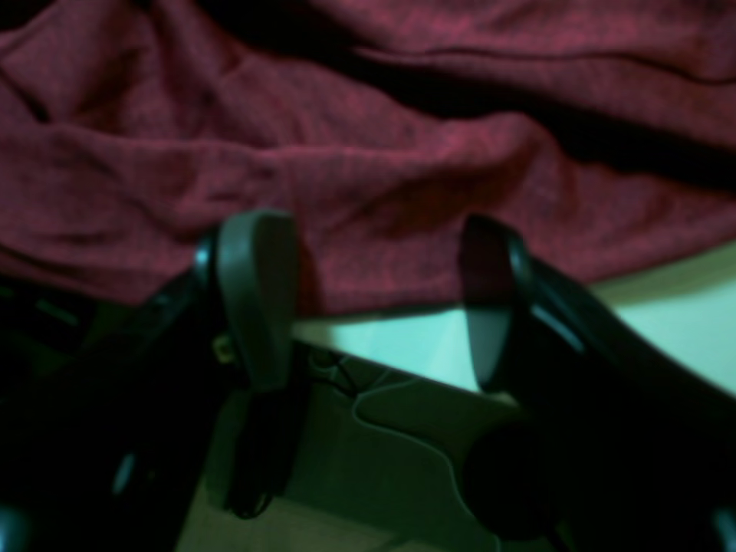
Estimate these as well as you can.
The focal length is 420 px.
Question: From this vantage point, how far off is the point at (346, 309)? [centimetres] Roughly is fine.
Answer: 11 cm

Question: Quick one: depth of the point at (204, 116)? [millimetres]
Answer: 110 mm

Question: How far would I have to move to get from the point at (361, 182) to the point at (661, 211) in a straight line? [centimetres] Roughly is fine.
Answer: 8 cm

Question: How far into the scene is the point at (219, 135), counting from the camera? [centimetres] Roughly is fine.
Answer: 11 cm

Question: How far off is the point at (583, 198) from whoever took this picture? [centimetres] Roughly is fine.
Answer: 11 cm

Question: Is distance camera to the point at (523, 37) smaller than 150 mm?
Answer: Yes

